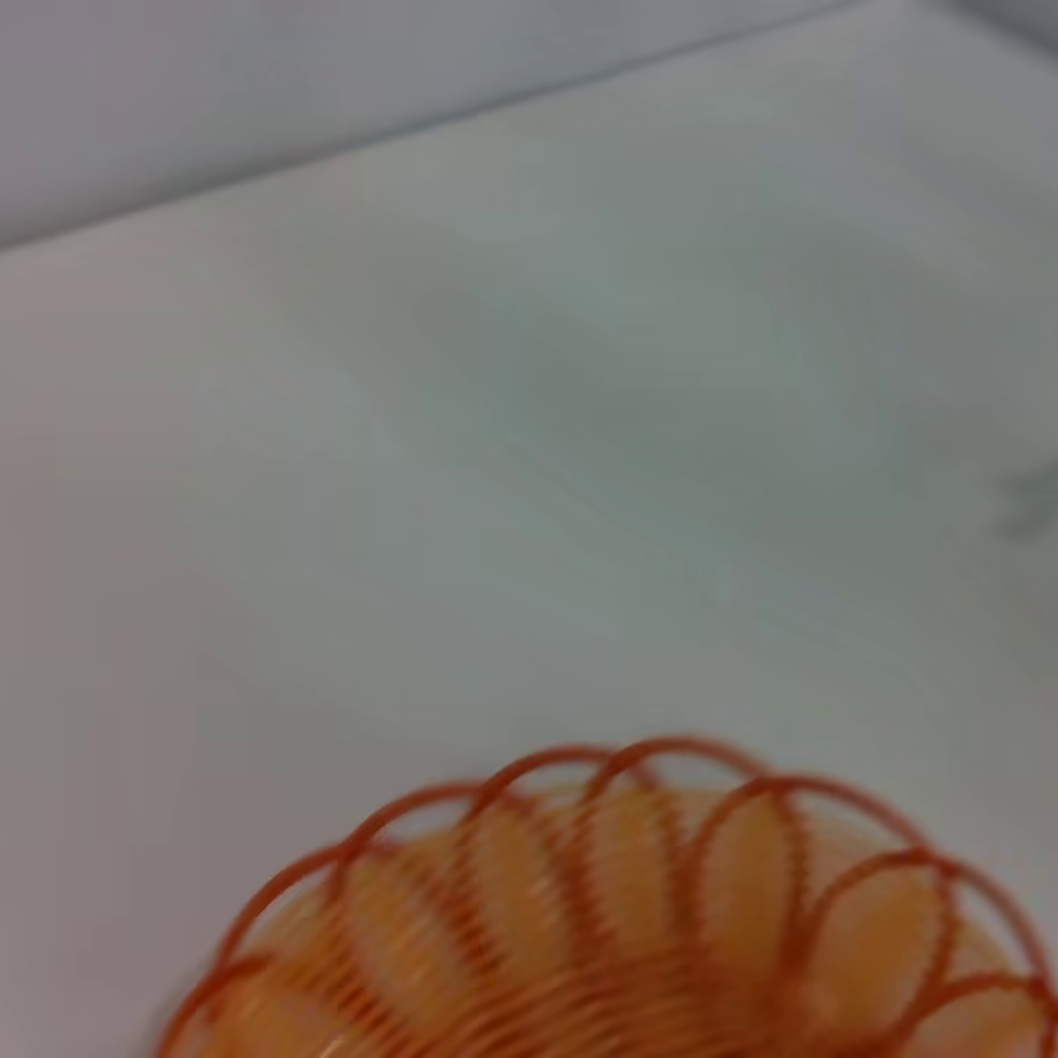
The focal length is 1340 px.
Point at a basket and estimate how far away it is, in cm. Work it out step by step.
Location: (622, 909)
Opposite edges: (254, 898), (1008, 898)
Apparent span = 1008 − 254 = 754 px
True span ≈ 19.1 cm
Distance from the camera = focal length × true span / apparent span = 1340 × 19.1 / 754 = 33.9 cm
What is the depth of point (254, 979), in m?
0.282
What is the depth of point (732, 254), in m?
0.590
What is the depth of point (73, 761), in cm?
31.1
